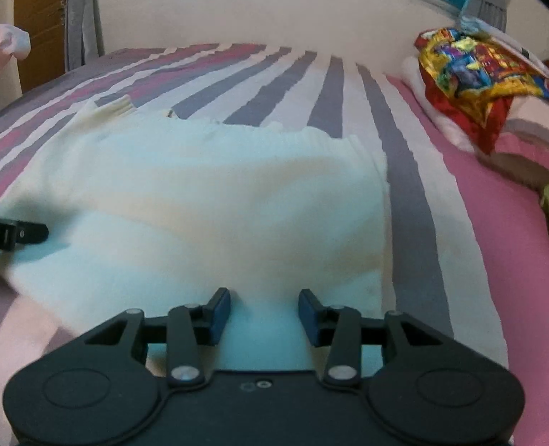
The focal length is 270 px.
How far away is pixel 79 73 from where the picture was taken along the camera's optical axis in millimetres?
641

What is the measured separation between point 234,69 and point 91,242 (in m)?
0.571

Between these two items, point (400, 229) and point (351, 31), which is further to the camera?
point (351, 31)

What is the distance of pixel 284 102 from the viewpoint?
398 millimetres

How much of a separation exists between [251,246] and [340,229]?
0.218 feet

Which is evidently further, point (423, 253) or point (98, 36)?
point (98, 36)

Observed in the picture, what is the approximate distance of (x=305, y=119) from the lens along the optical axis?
0.348m

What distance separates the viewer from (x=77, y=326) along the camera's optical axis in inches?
4.53

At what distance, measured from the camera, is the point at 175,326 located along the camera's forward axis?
3.04 inches

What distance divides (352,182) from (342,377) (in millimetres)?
200

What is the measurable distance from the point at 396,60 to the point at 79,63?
1483 millimetres

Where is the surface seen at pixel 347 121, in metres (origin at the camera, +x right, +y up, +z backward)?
(0.110, 0.153, -0.370)

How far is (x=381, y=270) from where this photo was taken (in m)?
0.173

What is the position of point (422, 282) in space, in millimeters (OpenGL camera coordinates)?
(111, -43, -173)

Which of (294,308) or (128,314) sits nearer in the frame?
(128,314)

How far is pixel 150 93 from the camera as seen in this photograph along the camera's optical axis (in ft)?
1.346

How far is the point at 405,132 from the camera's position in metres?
0.388

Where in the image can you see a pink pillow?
(527, 148)
